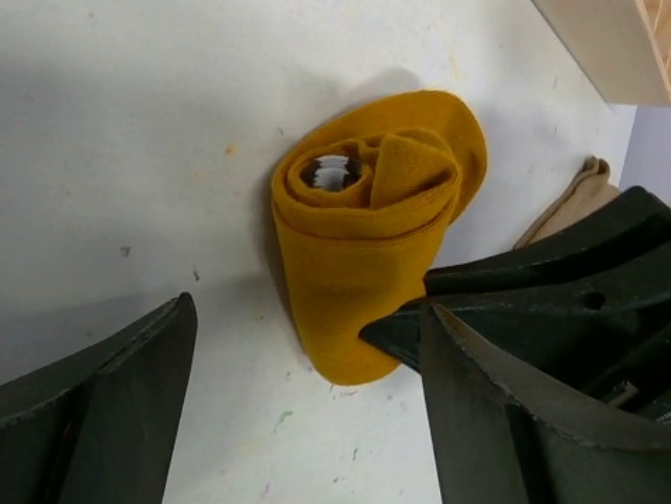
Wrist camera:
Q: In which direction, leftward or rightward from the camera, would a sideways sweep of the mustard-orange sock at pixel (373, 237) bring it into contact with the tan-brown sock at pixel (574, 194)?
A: rightward
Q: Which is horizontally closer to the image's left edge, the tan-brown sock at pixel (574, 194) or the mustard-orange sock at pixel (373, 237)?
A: the mustard-orange sock
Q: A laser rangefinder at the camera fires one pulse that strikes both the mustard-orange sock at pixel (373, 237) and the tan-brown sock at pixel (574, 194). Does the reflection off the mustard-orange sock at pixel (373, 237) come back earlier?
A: yes
